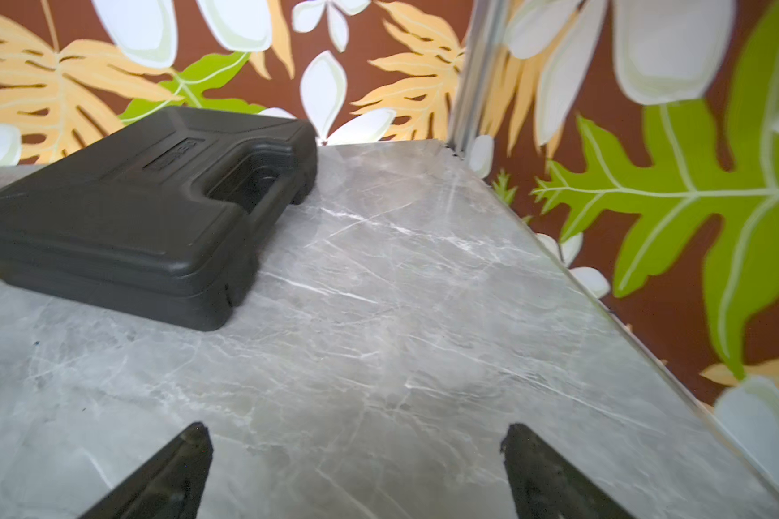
How far in front of the end effector tip, along its axis, is the black plastic case at (136,213), in millimeters? Just the number.
Answer: 132
How much do the fingers need to go left or right to get in line with the black plastic case at (136,213), in millimeters?
Answer: left: 148
